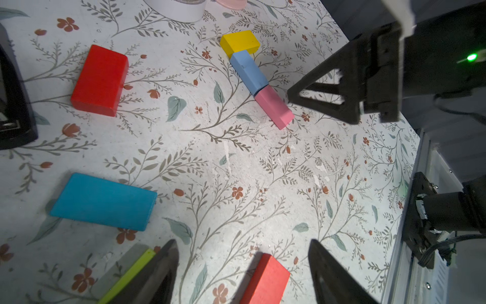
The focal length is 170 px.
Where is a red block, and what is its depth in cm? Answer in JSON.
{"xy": [95, 97], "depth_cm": 14.7}
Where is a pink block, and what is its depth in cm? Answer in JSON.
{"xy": [267, 97], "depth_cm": 24.4}
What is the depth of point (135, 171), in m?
0.15
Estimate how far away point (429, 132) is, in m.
0.52
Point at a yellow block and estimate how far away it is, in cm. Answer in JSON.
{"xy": [238, 41], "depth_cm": 25.7}
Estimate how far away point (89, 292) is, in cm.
11.9
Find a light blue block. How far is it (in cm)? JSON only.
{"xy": [242, 61], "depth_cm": 24.6}
